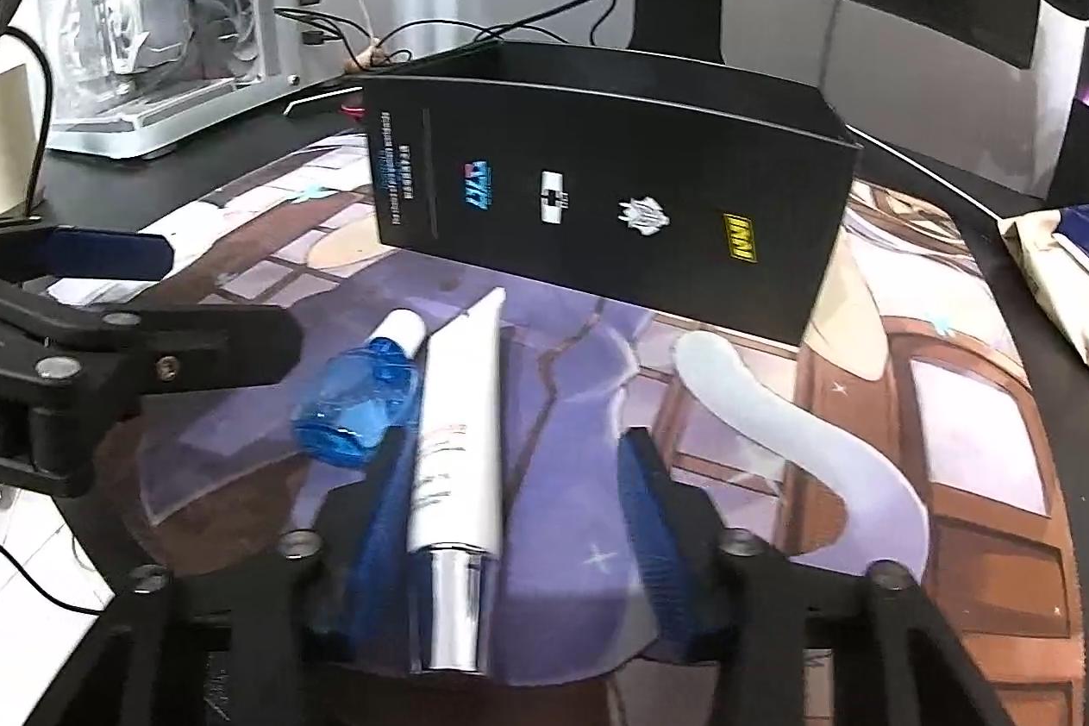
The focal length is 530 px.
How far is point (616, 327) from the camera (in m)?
0.175
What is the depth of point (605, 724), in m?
0.076
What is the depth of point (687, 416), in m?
0.141
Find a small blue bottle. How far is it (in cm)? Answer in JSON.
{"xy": [366, 390], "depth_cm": 13.3}
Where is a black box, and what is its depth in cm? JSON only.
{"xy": [682, 187], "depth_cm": 15.4}
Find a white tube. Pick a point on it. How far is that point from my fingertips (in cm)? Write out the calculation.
Where the fingertips would meet: at (521, 460), depth ≈ 12.9 cm
White tube: at (457, 483), depth ≈ 10.3 cm
Forward = object depth - fingertip depth = 10.3 - 12.9 = -2.6 cm
Right of the fingertips ≈ -1.3 cm
Down from the fingertips ≈ -0.2 cm
Straight-line distance = sqrt(forward^2 + right^2 + down^2) = sqrt((-2.6)^2 + (-1.3)^2 + (-0.2)^2) = 2.9 cm
